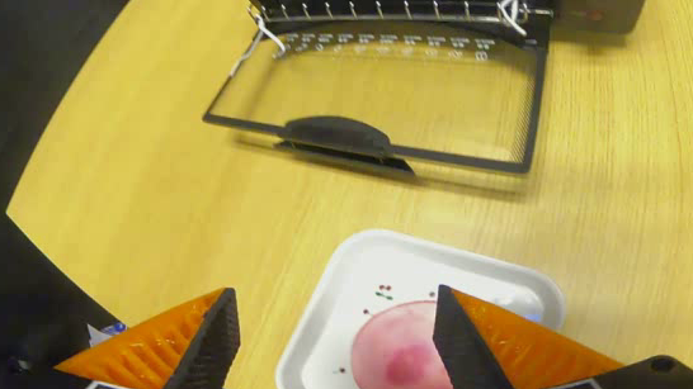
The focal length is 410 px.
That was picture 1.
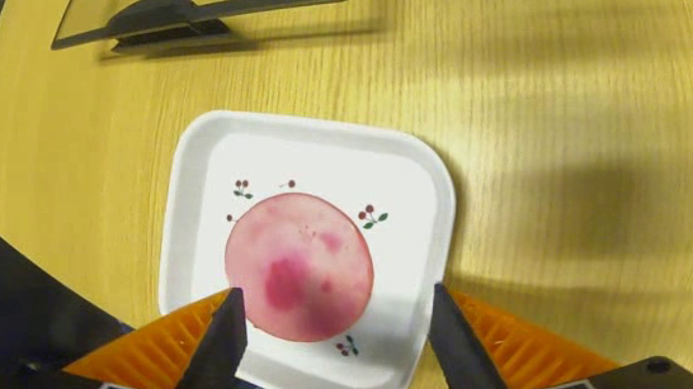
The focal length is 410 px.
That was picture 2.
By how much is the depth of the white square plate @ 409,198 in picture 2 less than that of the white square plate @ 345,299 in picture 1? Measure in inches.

3.2 inches.

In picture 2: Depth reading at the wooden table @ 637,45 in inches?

Roughly 5.3 inches.

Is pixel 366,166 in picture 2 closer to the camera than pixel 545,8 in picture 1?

Yes.

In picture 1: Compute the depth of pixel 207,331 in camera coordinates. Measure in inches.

Roughly 4.5 inches.

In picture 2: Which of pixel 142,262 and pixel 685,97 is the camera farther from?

Pixel 142,262.

